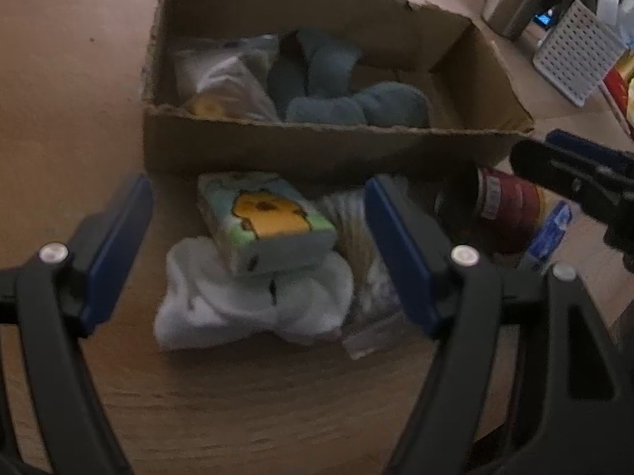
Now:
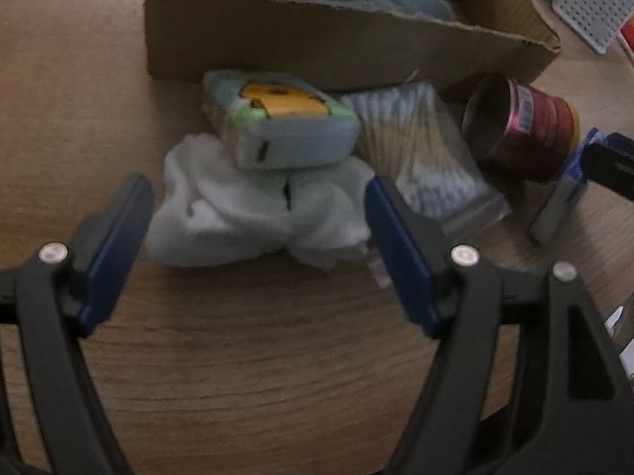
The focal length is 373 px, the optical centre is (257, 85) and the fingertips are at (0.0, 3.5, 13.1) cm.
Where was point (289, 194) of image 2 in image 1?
[274, 290]
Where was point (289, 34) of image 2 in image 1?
[276, 147]
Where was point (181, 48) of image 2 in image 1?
[177, 155]
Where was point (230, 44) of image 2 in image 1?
[222, 153]
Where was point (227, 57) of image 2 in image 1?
[220, 159]
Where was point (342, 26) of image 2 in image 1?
[324, 142]
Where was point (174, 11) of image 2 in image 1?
[170, 130]
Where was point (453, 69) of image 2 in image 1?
[427, 160]
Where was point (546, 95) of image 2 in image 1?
[514, 178]
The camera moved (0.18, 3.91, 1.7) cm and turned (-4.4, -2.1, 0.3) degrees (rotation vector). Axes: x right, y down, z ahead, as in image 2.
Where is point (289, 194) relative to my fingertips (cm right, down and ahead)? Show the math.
Same point in image 1: (274, 290)
Lens distortion: too large to triangulate
Estimated depth ≈ 13.9 cm
Right of the camera = (x − centre x) × depth / focal length = (289 − 257) × 13.9 / 373 = 1.2 cm
Down from the camera = (y − centre y) × depth / focal length = (194 − 85) × 13.9 / 373 = 4.1 cm
Offset = (right, down, depth) − fingertips = (1.2, 4.1, 13.9) − (0.0, 3.5, 13.1) = (1.2, 0.6, 0.8) cm
Would closing now pinch that exact spot? maybe
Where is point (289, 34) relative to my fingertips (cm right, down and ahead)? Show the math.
Same point in image 1: (276, 147)
Lens distortion: small
Without the rotation = (276, 147) rotated by (4.4, 2.1, -0.3) degrees = (290, 118)
Disparity in y = 118 − 34 = 84 px
Pixels from centre = 118 − 85 = 33 px
Depth = (focal length × move down − pixels from centre × move ahead) / disparity = (373 × 3.91 − 33 × 1.7) / 84 = (1458.43 − 56.1) / 84 = 1402.33 / 84 = 16.7 cm
Right of the camera = (x − centre x) × depth / focal length = (289 − 257) × 16.7 / 373 = 1.4 cm
Down from the camera = (y − centre y) × depth / focal length = (34 − 85) × 16.7 / 373 = -2.3 cm
Offset = (right, down, depth) − fingertips = (1.4, -2.3, 16.7) − (0.0, 3.5, 13.1) = (1.4, -5.8, 3.6) cm
Would closing now pinch that exact spot? no
